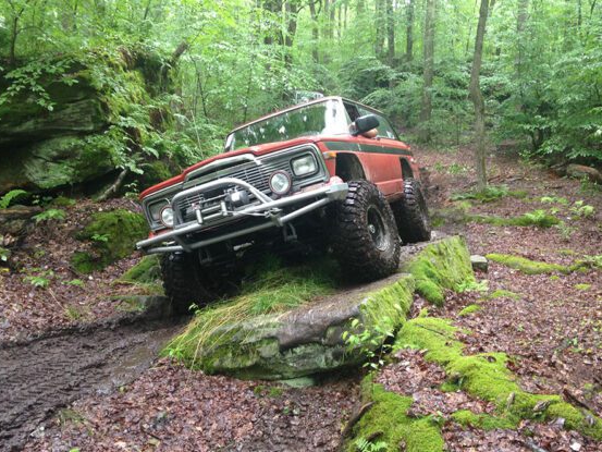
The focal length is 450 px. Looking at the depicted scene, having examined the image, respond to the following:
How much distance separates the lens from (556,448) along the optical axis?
2295mm

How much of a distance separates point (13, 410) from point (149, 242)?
5.79 feet

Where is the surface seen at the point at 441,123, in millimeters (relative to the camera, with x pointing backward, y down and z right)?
(-16638, -3824, 5250)

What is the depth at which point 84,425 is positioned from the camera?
317cm

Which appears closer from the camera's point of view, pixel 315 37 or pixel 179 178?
pixel 179 178

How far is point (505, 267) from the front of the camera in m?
6.99

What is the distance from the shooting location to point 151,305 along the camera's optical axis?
5774 mm

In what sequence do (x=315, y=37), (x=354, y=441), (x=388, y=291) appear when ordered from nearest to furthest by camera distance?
(x=354, y=441) → (x=388, y=291) → (x=315, y=37)

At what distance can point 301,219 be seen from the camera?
432cm

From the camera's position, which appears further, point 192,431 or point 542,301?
point 542,301

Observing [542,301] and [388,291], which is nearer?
[388,291]

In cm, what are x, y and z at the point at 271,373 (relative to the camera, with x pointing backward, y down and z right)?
(-373, 122, -24)

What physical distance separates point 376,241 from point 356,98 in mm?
16271

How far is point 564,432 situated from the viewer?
2388 mm

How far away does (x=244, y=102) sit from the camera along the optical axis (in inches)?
459

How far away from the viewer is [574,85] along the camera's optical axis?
454 inches

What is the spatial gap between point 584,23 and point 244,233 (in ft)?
45.6

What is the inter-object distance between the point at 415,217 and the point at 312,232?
2.41 m

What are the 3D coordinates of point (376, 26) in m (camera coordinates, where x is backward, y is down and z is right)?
(-20.34, -9.06, 3.42)

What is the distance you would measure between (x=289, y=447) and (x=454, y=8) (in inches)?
831

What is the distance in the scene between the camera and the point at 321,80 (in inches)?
707

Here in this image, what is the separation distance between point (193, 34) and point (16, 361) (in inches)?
296

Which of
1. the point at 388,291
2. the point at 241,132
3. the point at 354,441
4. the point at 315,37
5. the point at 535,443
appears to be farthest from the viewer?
the point at 315,37
